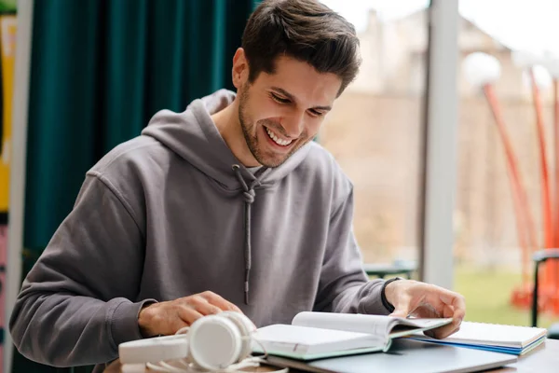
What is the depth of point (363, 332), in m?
0.95
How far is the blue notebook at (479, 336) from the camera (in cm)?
110.9
